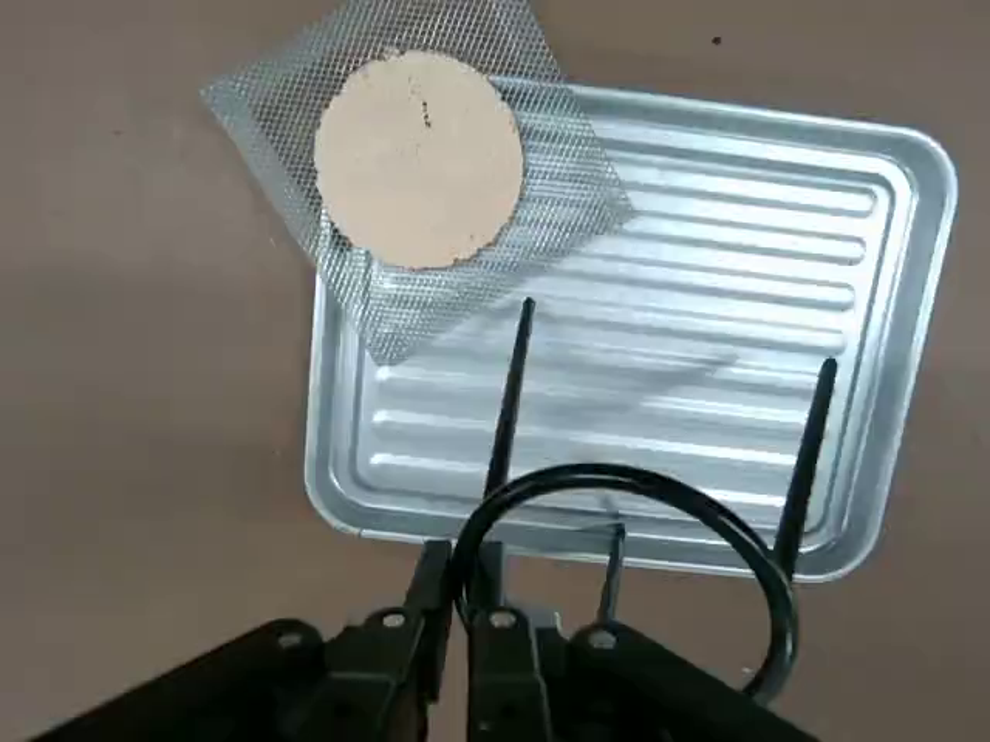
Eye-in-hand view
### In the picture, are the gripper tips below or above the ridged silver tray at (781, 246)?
Below.

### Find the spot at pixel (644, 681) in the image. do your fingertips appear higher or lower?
Higher.

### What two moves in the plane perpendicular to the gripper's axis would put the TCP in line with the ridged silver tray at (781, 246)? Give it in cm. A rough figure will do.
Right: 13 centimetres, up: 9 centimetres.

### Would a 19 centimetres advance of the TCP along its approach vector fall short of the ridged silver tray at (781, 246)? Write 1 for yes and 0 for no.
0

